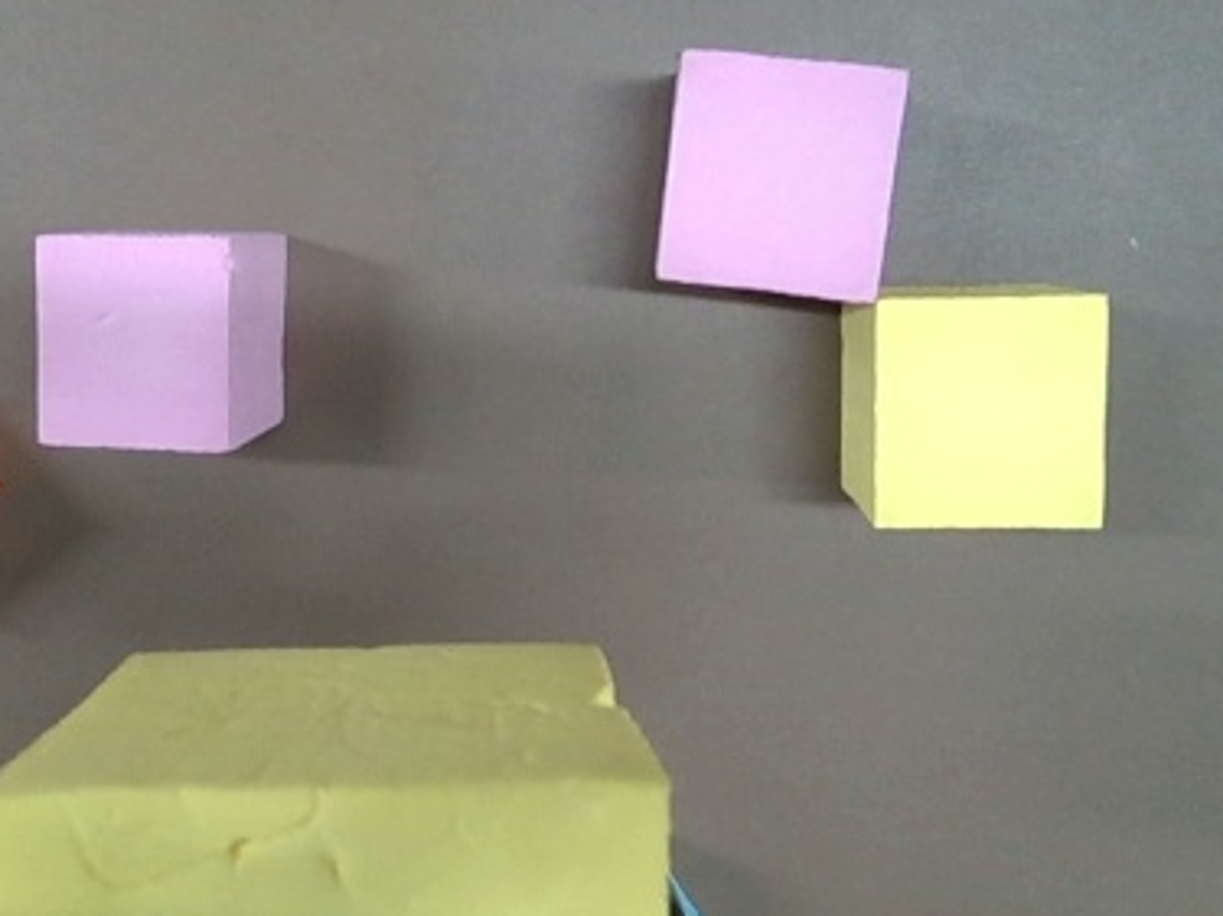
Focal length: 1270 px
### In a horizontally flipped copy of this image, which side of the yellow matte foam cube at column 324, row 907 would the pink block at column 781, row 141 be on, right or left?
(A) right
(B) left
B

### When handing tools across in bottom-to-top image order, which of the pink block at column 781, row 141 or the yellow matte foam cube at column 324, row 907 passes over first?
(A) the yellow matte foam cube
(B) the pink block
A

### To push the yellow matte foam cube at column 324, row 907 away from the pink block at column 781, row 141, which side of the yellow matte foam cube at column 324, row 907 does my hand go on, left or right, from the camera's view?
(A) right
(B) left
A

